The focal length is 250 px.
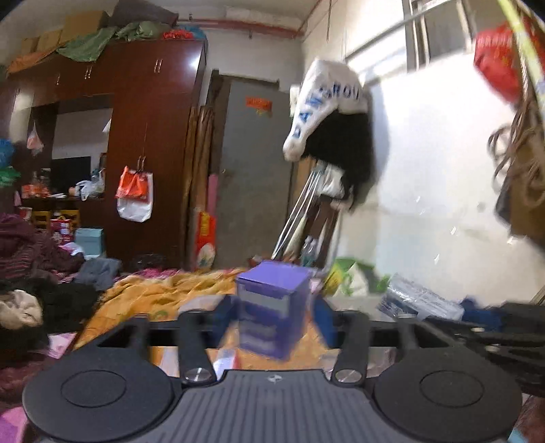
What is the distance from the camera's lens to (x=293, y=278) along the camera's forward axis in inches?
5.69

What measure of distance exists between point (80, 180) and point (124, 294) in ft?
6.484

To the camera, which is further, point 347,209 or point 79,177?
point 79,177

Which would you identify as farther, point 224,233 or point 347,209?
point 224,233

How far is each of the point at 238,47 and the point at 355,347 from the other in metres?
3.243

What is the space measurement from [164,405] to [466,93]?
1.070m

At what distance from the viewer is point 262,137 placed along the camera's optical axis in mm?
2483

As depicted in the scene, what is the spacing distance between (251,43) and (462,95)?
8.760 ft

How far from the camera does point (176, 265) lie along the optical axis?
7.524 feet

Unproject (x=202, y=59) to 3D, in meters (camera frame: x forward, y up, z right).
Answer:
(1.990, 1.823, -0.704)

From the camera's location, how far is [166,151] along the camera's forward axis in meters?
2.028

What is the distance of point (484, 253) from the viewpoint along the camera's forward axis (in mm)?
588

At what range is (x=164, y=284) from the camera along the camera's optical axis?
1086 millimetres

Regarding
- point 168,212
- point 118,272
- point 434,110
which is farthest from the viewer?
point 168,212

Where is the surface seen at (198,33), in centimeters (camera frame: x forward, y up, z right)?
(190.1, 217.5, -78.2)

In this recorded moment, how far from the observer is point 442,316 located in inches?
5.98

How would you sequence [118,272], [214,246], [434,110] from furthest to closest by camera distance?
1. [214,246]
2. [118,272]
3. [434,110]

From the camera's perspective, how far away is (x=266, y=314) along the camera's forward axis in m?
0.137

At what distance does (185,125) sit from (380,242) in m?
1.878

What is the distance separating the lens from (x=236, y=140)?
7.992 feet

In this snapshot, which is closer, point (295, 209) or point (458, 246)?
point (458, 246)

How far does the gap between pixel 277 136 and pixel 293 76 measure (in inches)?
32.92

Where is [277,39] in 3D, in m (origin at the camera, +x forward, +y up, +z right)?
(2.356, 2.464, 0.049)
